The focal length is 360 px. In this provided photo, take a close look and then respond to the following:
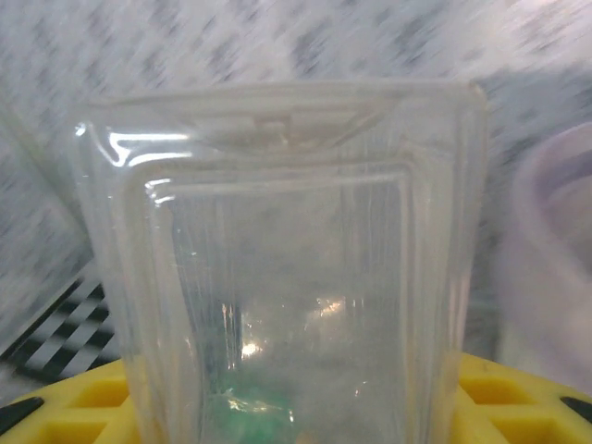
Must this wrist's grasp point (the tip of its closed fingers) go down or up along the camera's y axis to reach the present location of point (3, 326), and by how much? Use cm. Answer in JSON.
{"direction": "down", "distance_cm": 16.7}

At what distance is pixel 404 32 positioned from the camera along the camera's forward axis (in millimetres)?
363

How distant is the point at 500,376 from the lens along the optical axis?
69mm

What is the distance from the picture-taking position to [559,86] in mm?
345

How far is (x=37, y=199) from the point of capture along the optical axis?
29.08 inches

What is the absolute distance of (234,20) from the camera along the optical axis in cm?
41.7

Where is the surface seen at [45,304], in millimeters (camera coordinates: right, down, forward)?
(-504, 165, 717)

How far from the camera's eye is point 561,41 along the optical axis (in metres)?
0.323

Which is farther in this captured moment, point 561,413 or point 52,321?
point 52,321

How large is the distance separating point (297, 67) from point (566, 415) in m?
0.428

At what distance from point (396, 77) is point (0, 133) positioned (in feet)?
2.332

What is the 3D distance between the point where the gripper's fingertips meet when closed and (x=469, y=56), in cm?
37.1

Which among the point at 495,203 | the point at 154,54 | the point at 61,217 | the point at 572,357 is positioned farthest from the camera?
the point at 61,217

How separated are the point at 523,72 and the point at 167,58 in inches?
16.61

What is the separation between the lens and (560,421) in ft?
0.183

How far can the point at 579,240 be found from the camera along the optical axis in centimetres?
35.6

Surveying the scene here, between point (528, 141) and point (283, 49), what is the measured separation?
0.290 metres

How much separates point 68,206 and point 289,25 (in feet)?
2.144

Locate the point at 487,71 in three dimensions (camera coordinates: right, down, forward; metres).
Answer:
(0.190, -0.151, 0.359)

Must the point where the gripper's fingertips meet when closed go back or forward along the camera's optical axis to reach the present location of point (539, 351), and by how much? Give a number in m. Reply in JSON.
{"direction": "forward", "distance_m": 0.143}

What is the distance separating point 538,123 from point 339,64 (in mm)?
220

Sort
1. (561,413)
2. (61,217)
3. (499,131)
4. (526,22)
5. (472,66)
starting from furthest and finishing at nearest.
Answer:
(61,217) > (499,131) > (472,66) > (526,22) > (561,413)

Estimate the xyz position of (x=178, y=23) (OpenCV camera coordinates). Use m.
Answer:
(-0.148, -0.246, 0.443)

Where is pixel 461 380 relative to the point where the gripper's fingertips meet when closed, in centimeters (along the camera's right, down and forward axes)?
(3.1, -0.4, -2.3)

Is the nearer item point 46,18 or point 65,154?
point 46,18

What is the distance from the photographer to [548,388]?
0.065 metres

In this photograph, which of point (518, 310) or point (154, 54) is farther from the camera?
point (154, 54)
